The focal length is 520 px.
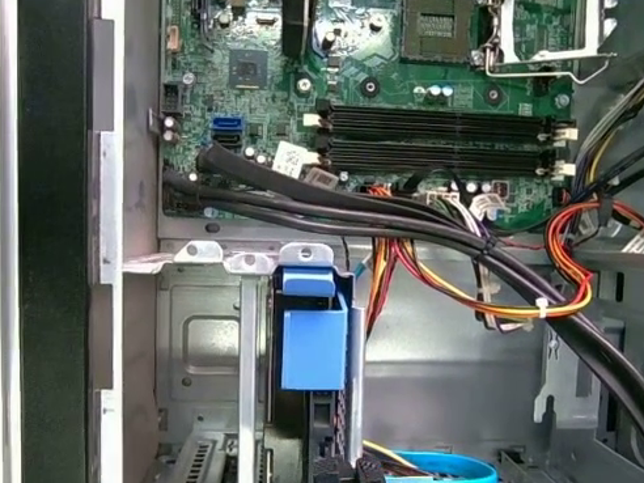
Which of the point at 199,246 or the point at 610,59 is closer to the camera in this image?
the point at 199,246

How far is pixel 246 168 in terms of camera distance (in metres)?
0.24

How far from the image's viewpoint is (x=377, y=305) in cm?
25.8

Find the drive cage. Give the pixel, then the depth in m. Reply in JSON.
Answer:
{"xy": [207, 344], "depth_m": 0.317}

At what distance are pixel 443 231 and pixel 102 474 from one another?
17.6 centimetres

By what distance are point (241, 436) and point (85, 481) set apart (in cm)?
4.9

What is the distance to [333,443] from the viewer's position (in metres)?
0.17

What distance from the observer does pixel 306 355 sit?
6.56 inches

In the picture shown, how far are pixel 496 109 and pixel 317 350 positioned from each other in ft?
0.71

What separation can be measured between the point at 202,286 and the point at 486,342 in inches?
7.34

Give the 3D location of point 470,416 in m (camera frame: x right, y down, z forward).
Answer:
(0.098, 0.116, 0.335)

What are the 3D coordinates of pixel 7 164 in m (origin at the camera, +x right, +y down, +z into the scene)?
(-0.188, -0.046, 0.309)

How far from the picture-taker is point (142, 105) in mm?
267

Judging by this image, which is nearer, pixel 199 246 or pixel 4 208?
pixel 199 246

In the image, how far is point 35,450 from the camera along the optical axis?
0.472 ft

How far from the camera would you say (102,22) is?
150 millimetres

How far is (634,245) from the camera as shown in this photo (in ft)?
0.92

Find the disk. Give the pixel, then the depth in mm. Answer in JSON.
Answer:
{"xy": [312, 344], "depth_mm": 167}

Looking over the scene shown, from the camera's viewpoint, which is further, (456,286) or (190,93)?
(456,286)
